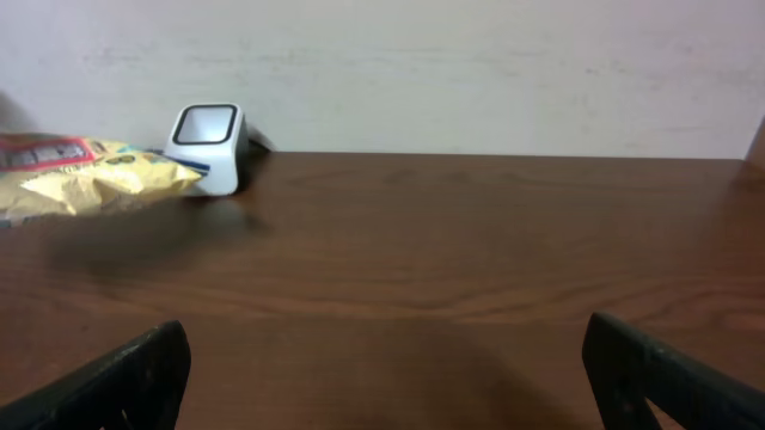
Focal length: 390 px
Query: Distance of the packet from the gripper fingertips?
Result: ~29.7 centimetres
